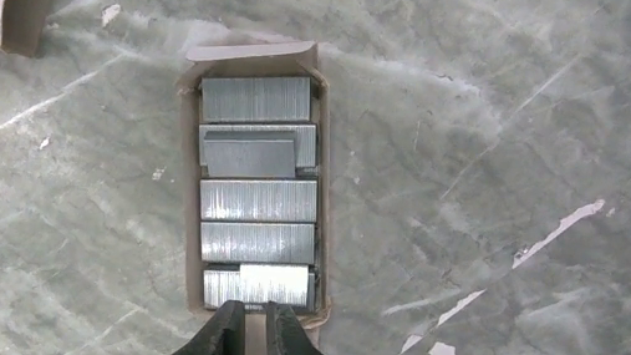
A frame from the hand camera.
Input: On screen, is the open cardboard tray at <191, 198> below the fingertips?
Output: No.
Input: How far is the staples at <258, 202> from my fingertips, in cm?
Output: Close to 3.2 centimetres.
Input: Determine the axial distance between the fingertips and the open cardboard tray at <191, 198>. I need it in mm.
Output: Roughly 37 millimetres.
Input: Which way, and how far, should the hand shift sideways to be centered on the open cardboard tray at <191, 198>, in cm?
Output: Approximately 2.1 centimetres left.
